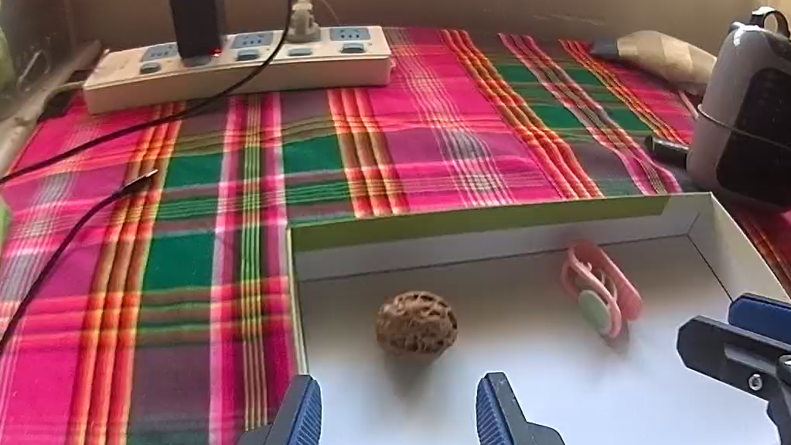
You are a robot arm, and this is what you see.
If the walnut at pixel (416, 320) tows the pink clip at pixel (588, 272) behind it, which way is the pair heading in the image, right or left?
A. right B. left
B
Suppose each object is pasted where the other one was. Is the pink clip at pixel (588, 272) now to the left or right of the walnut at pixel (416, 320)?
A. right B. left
B
